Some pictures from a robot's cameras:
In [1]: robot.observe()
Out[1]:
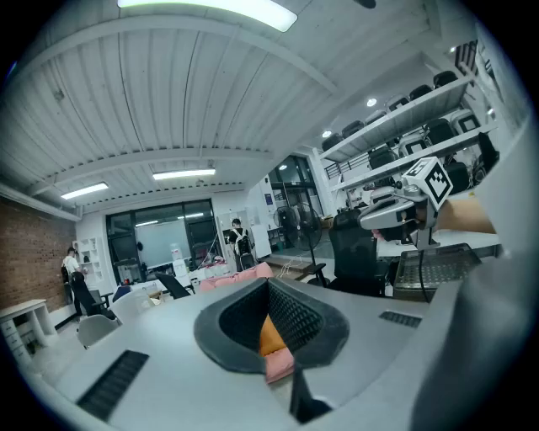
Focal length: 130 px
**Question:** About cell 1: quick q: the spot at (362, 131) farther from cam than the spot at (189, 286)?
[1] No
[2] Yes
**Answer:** 1

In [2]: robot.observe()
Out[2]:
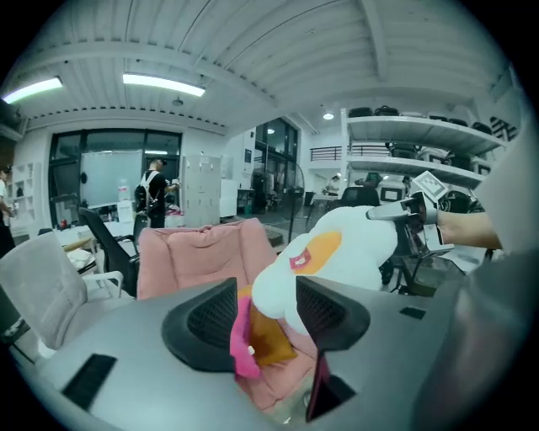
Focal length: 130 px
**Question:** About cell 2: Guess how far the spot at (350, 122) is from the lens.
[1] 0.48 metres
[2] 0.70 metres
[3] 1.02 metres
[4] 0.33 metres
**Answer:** 3

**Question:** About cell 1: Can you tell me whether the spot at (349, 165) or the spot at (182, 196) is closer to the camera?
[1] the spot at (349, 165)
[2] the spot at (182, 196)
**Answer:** 2

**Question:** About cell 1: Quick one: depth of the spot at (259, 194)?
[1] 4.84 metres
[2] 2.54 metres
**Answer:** 1

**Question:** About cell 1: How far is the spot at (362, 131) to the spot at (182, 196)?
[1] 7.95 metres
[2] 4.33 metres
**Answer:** 2

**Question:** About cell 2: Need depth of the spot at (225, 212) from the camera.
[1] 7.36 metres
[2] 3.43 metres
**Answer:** 2

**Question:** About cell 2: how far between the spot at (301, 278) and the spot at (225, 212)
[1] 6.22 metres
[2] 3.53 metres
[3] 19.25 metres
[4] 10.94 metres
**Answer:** 2

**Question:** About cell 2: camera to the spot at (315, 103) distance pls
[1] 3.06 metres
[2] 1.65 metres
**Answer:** 2

